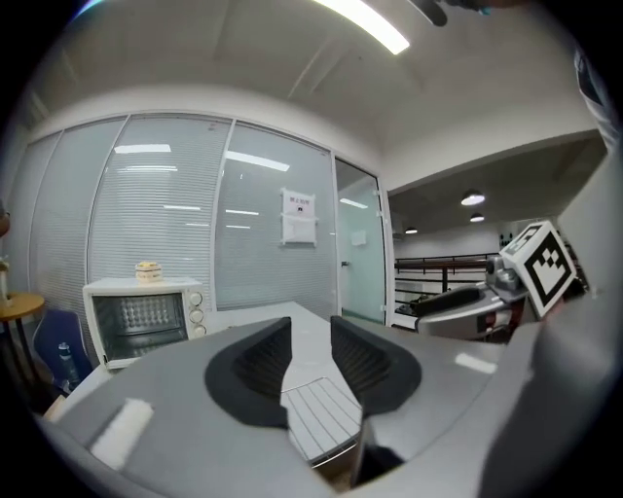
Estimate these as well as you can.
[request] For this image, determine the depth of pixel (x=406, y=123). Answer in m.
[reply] 1.729 m
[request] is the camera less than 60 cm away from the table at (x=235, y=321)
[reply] No
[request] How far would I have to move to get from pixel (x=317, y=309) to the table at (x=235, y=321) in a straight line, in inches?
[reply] 29.7 in
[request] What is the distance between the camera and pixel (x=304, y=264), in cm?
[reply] 126.0 cm
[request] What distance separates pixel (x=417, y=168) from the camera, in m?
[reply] 1.654 m
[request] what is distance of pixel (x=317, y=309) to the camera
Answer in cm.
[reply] 128.2 cm
